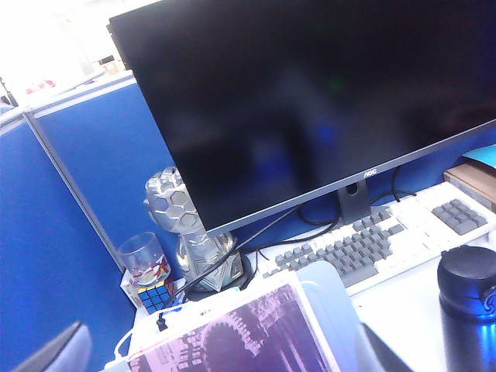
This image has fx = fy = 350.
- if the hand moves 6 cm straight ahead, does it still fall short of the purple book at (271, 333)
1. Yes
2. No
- 1
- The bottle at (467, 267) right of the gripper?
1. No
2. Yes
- 2
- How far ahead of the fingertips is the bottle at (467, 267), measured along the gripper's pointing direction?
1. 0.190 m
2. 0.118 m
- 1
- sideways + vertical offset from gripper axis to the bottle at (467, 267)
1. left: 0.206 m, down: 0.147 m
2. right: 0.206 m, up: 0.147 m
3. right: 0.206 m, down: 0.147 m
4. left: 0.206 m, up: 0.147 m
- 3
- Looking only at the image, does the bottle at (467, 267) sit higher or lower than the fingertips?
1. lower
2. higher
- 2
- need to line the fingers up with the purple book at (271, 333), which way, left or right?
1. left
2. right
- 2
